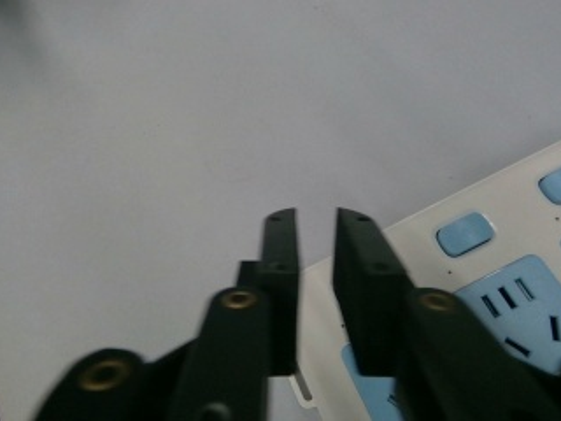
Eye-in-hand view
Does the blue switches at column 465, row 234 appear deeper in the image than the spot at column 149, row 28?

no

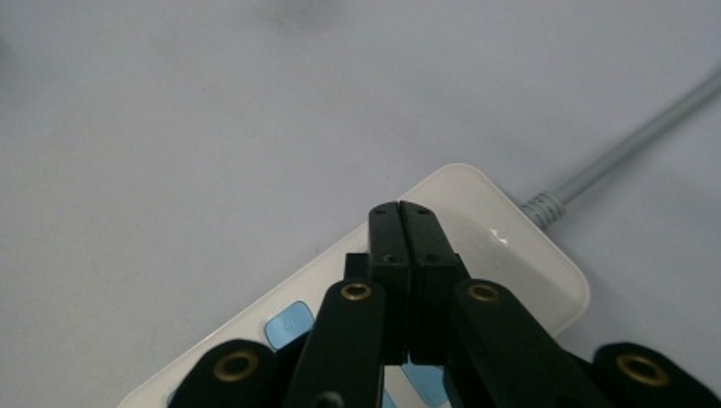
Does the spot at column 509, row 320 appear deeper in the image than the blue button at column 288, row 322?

no

